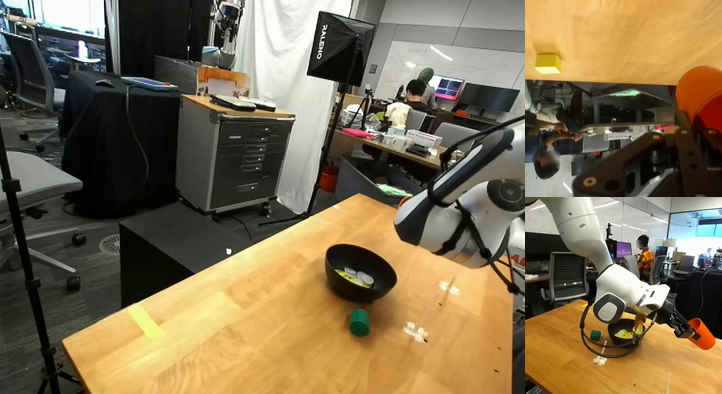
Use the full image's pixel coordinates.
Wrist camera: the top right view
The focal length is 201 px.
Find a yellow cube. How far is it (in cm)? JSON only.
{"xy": [548, 63], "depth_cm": 35.1}
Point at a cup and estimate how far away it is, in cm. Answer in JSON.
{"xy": [719, 84], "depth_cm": 14.8}
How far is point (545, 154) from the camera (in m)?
2.119
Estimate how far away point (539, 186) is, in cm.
391.5
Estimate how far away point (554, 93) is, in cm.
274.2
